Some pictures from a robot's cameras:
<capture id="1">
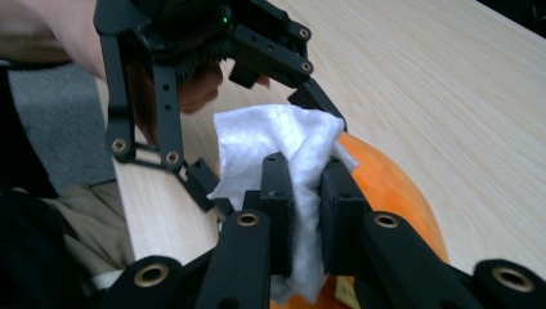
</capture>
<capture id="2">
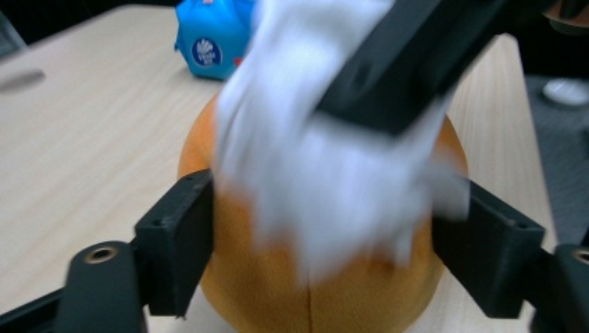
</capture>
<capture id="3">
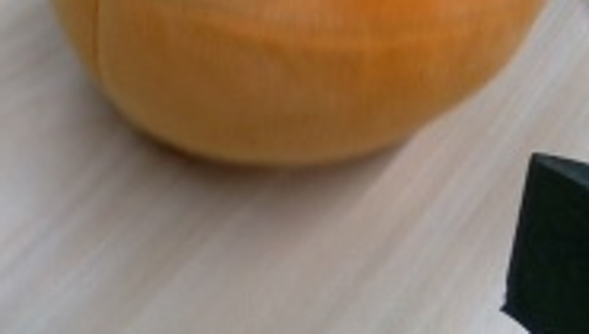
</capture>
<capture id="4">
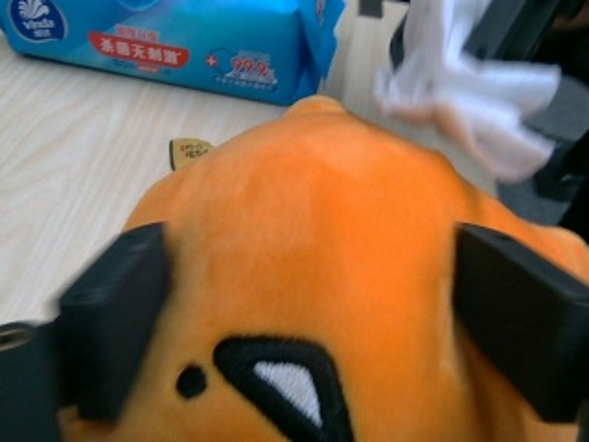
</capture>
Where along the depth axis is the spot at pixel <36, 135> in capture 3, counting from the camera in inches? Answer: 7.7 inches
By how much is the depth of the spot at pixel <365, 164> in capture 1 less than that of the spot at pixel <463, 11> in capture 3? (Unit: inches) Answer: 1.1 inches
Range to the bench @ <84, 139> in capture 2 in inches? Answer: 10.3 inches
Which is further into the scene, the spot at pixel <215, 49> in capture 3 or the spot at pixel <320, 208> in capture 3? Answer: the spot at pixel <320, 208> in capture 3
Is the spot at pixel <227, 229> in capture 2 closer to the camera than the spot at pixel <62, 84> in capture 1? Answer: yes
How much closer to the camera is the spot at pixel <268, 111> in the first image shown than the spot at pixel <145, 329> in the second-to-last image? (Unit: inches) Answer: 2.1 inches
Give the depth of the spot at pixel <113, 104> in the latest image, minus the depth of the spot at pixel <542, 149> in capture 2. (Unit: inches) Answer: -33.4 inches
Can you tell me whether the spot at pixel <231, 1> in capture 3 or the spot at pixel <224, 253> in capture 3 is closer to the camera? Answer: the spot at pixel <231, 1> in capture 3
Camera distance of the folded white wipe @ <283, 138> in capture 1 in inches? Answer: 4.2 inches
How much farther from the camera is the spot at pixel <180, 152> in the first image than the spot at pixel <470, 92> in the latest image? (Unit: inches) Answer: 1.0 inches
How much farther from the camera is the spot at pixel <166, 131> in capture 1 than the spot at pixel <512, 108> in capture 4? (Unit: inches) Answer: 1.1 inches
